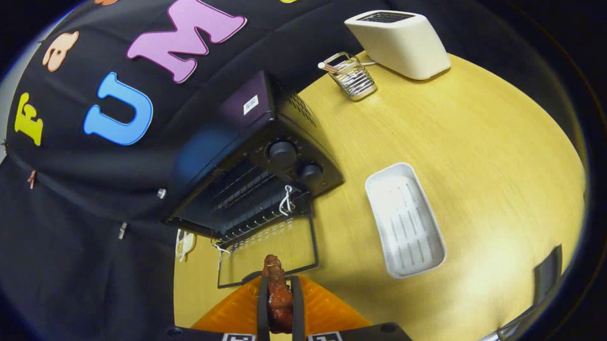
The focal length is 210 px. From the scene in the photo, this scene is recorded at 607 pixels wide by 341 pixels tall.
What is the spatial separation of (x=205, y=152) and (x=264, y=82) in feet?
0.56

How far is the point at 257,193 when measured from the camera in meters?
0.45

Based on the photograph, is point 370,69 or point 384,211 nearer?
point 384,211

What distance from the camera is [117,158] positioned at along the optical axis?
0.67 meters

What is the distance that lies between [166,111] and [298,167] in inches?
25.56

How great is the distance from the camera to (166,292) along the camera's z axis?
66.8 cm

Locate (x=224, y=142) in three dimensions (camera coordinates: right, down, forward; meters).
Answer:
(-0.116, -0.051, 0.297)

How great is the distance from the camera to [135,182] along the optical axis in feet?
2.52

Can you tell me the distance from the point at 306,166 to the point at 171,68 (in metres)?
0.65

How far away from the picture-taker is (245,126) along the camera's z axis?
0.28 m

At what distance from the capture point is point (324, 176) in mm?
340

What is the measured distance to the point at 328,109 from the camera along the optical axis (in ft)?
1.75

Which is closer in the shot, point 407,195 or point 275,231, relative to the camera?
point 407,195

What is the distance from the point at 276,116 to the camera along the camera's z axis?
0.25m

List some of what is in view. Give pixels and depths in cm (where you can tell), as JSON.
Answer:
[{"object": "black toaster oven", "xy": [252, 165]}, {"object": "small wire basket", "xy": [352, 75]}, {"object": "table", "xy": [471, 165]}, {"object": "white pop-up toaster", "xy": [400, 40]}, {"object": "white ridged tray", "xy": [404, 220], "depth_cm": 26.1}]

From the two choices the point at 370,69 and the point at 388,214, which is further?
the point at 370,69

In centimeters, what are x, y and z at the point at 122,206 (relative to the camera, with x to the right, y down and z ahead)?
(-92.5, 18.4, 77.5)

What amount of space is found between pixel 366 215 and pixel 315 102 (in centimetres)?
42.0
